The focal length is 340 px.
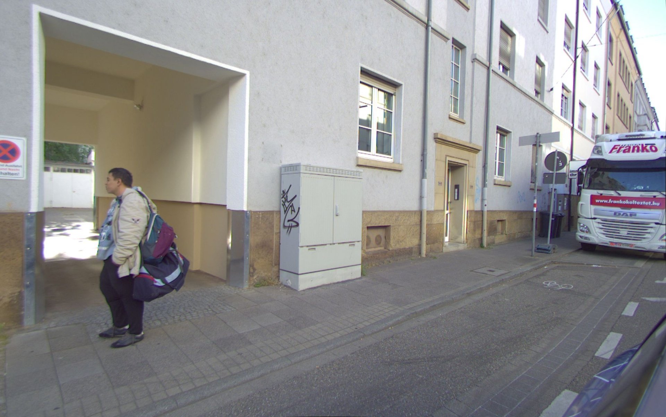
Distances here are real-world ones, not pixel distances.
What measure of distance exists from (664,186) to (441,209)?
6.46m

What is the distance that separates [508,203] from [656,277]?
5213 mm

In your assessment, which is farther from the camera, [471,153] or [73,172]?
[73,172]

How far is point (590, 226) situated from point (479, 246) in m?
3.80

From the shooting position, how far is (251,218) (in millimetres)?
5098

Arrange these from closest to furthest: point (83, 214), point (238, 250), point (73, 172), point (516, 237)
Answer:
point (238, 250) < point (516, 237) < point (83, 214) < point (73, 172)

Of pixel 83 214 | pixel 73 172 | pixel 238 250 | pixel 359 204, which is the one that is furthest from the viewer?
pixel 73 172

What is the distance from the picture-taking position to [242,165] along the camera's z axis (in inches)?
202

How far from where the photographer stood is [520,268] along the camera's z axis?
7.42 m

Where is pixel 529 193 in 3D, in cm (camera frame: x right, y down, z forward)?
(801, -42, 1371)

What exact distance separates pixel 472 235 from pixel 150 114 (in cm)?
922

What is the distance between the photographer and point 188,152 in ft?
20.8

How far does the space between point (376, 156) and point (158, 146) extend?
4803 millimetres

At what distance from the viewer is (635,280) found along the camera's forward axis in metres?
6.98

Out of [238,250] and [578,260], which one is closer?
[238,250]

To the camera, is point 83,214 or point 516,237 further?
point 83,214

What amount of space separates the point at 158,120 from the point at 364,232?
508 cm

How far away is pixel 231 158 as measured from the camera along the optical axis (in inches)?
207

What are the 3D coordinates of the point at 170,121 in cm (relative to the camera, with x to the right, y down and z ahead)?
(-324, -164, 704)

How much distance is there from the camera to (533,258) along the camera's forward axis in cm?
876

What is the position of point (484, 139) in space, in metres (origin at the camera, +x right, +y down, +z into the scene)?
(4.87, -1.93, 10.74)

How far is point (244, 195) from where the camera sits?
5124mm

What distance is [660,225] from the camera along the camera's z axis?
9534mm
